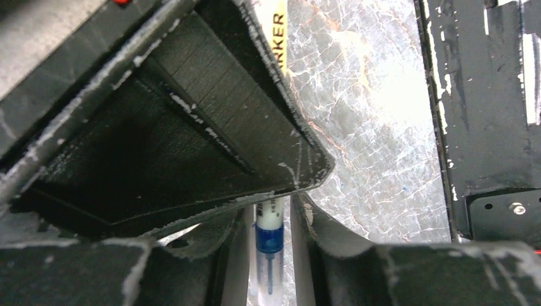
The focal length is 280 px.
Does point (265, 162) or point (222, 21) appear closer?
point (222, 21)

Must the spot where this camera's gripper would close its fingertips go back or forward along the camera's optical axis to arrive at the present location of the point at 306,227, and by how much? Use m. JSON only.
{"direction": "back", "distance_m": 0.062}

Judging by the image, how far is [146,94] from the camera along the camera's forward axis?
0.061 m

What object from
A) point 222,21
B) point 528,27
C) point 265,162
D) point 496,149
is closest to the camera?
point 222,21

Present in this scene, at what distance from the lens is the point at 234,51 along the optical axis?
0.218 feet

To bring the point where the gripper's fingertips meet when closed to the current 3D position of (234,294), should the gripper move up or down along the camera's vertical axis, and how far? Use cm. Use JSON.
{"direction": "down", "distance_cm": 2.3}

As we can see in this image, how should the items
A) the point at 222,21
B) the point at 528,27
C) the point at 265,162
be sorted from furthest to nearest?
1. the point at 528,27
2. the point at 265,162
3. the point at 222,21

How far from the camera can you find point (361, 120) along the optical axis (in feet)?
0.848

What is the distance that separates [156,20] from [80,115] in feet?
0.067

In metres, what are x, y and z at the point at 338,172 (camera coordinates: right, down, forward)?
(0.065, 0.019, 0.282)

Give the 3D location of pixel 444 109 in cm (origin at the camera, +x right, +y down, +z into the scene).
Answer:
(14.8, -3.9, 23.8)

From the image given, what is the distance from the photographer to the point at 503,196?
24.5 centimetres

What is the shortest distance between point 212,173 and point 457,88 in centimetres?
23.8

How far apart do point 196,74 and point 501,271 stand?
0.064 meters

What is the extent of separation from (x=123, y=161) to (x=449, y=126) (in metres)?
0.263

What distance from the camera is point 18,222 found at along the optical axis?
0.048 m

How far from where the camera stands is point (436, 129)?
246mm

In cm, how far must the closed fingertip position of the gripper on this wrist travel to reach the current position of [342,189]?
15.8

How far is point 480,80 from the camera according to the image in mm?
224

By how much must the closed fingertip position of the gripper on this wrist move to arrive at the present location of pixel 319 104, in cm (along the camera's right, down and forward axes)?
(4.4, -6.6, 11.2)

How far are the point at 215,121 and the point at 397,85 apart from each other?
216mm

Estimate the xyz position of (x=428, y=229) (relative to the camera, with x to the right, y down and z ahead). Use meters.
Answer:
(0.158, 0.078, 0.282)

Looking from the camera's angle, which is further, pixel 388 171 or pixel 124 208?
pixel 388 171

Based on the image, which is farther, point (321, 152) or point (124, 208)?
point (321, 152)

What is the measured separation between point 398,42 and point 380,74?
0.093 ft

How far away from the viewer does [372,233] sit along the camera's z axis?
0.978ft

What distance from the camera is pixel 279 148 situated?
0.088 meters
